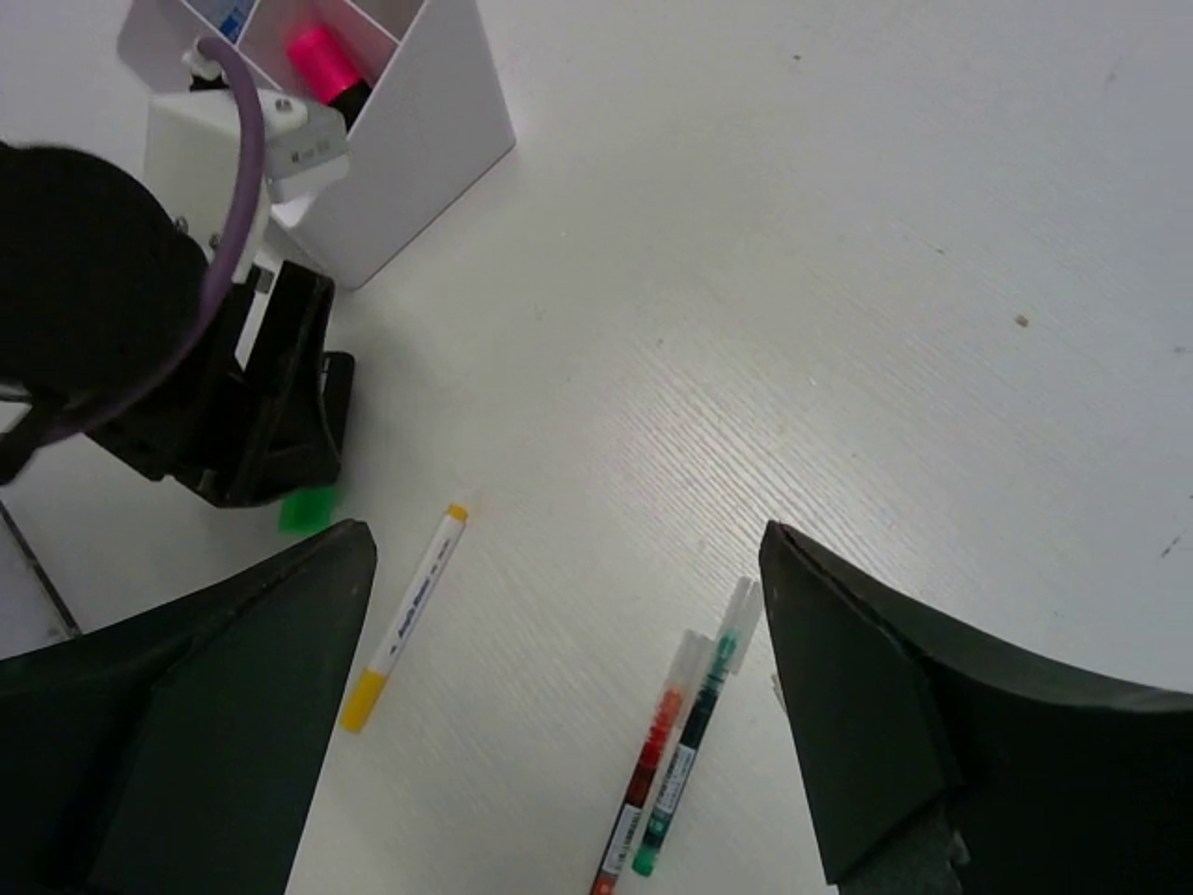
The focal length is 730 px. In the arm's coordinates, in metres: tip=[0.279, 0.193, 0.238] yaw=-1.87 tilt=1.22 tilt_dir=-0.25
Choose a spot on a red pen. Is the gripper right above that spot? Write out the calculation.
Red pen: pixel (690, 662)
Going straight down, the gripper lands at: (647, 636)
Gap right in the picture ≈ 0.022 m
Gap up in the picture ≈ -0.012 m
Picture right, in the arm's axes = (cos(yaw), sin(yaw)) = (cos(-1.87), sin(-1.87)) = (-0.295, -0.956)
Picture up, in the arm's axes = (-sin(yaw), cos(yaw)) = (0.956, -0.295)
Move = gap right × picture right + gap up × picture up = 0.022 × (-0.295, -0.956) + (-0.012) × (0.956, -0.295) = (-0.018, -0.017) m
Target = tip + move = (0.279, 0.193) + (-0.018, -0.017) = (0.261, 0.176) m
Distance to move = √((-0.018)² + (-0.017)²) = 0.025 m
Lined up (within 0.02 m)? 0.025 ≥ 0.02, so no
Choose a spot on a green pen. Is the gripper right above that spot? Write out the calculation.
Green pen: pixel (742, 614)
Going straight down, the gripper lands at: (647, 636)
Gap right in the picture ≈ 0.047 m
Gap up in the picture ≈ 0.010 m
Picture right, in the arm's axes = (cos(yaw), sin(yaw)) = (cos(-1.87), sin(-1.87)) = (-0.295, -0.956)
Picture up, in the arm's axes = (-sin(yaw), cos(yaw)) = (0.956, -0.295)
Move = gap right × picture right + gap up × picture up = 0.047 × (-0.295, -0.956) + 0.010 × (0.956, -0.295) = (-0.004, -0.048) m
Target = tip + move = (0.279, 0.193) + (-0.004, -0.048) = (0.275, 0.145) m
Distance to move = √((-0.004)² + (-0.048)²) = 0.048 m
Lined up (within 0.02 m)? 0.048 ≥ 0.02, so no
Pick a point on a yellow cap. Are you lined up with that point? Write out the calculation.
Yellow cap: pixel (370, 685)
Going straight down, the gripper lands at: (647, 636)
Gap right in the picture ≈ -0.138 m
Gap up in the picture ≈ -0.024 m
Picture right, in the arm's axes = (cos(yaw), sin(yaw)) = (cos(-1.87), sin(-1.87)) = (-0.295, -0.956)
Picture up, in the arm's axes = (-sin(yaw), cos(yaw)) = (0.956, -0.295)
Move = gap right × picture right + gap up × picture up = -0.138 × (-0.295, -0.956) + (-0.024) × (0.956, -0.295) = (0.018, 0.139) m
Target = tip + move = (0.279, 0.193) + (0.018, 0.139) = (0.297, 0.332) m
Distance to move = √(0.018² + 0.139²) = 0.140 m
Lined up (within 0.02 m)? 0.140 ≥ 0.02, so no
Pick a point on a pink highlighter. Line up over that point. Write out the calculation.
Pink highlighter: pixel (317, 55)
Going straight down, the gripper lands at: (647, 636)
Gap right in the picture ≈ -0.167 m
Gap up in the picture ≈ 0.300 m
Picture right, in the arm's axes = (cos(yaw), sin(yaw)) = (cos(-1.87), sin(-1.87)) = (-0.295, -0.956)
Picture up, in the arm's axes = (-sin(yaw), cos(yaw)) = (0.956, -0.295)
Move = gap right × picture right + gap up × picture up = -0.167 × (-0.295, -0.956) + 0.300 × (0.956, -0.295) = (0.336, 0.071) m
Target = tip + move = (0.279, 0.193) + (0.336, 0.071) = (0.615, 0.264) m
Distance to move = √(0.336² + 0.071²) = 0.343 m
Lined up to begin with (within 0.02 m)? 0.343 ≥ 0.02, so no
